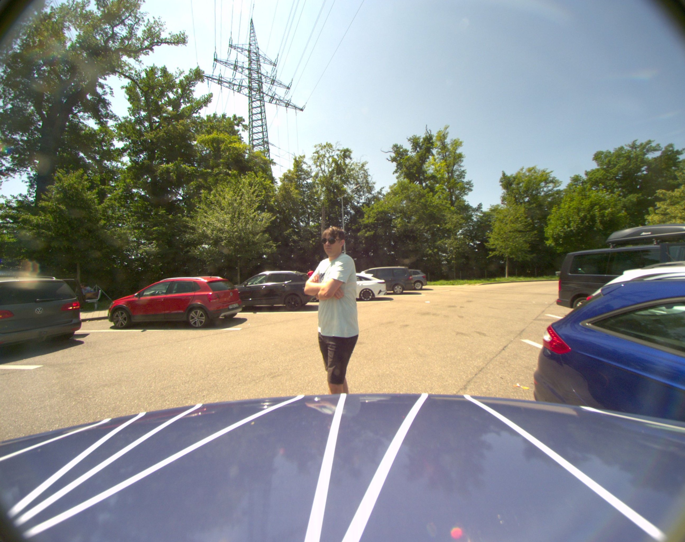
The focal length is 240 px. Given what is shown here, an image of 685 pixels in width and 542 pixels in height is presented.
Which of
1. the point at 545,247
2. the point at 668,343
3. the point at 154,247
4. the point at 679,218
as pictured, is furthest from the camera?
the point at 545,247

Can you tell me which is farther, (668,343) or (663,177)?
(663,177)

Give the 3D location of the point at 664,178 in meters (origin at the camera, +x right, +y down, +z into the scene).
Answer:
(57.97, -17.15, 43.50)

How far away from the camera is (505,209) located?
2602 centimetres

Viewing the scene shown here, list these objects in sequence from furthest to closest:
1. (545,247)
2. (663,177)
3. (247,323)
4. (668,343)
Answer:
(663,177), (545,247), (247,323), (668,343)

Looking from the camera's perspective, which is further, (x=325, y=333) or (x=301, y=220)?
(x=301, y=220)

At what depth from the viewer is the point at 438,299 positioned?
41.7ft

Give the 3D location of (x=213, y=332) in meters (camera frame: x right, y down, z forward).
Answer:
(-3.75, 1.70, 6.94)

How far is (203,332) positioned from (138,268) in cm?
1672

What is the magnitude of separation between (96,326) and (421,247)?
2549cm

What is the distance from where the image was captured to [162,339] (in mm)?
6400

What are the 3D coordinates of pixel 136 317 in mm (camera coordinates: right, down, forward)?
(-6046, 1286, 7007)

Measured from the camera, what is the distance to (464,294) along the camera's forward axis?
14.7 meters

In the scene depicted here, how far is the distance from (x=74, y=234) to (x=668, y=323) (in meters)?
18.6

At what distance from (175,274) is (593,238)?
3925cm

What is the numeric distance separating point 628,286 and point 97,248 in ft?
63.0

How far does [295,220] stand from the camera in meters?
25.0

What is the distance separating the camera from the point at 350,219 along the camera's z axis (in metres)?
29.7

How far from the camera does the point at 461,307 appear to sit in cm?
992

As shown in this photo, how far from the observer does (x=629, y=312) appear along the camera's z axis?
4.97ft

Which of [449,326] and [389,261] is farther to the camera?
[389,261]

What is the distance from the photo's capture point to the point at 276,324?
7.79 meters

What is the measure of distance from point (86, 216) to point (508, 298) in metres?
21.3
